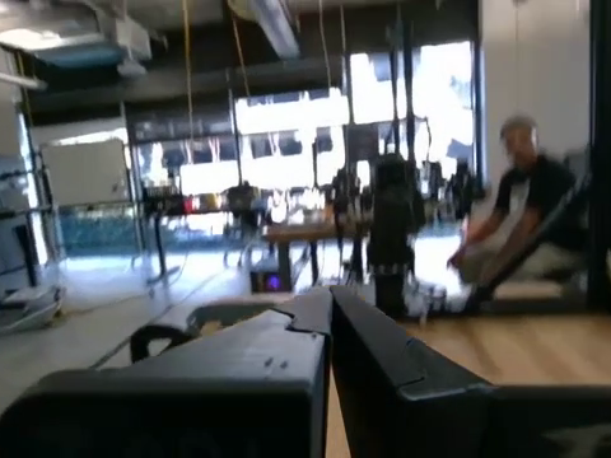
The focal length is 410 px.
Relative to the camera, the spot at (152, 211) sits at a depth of 4.7 m.
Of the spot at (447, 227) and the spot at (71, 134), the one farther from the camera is the spot at (71, 134).
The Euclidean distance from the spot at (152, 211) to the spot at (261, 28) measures 2.4 m.
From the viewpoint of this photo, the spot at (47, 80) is 4.9 m away.
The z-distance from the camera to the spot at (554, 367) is 0.6 m.
